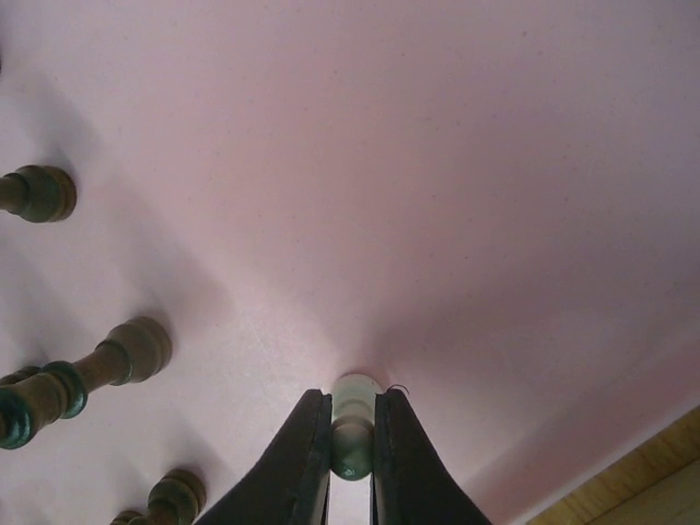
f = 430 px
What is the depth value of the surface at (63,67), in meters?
0.119 m
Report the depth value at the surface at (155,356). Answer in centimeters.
11.8 cm
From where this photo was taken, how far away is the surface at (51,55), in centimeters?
11.9 cm
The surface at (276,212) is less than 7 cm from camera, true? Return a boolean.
False
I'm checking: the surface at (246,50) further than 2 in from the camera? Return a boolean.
True
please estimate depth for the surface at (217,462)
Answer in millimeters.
127 mm
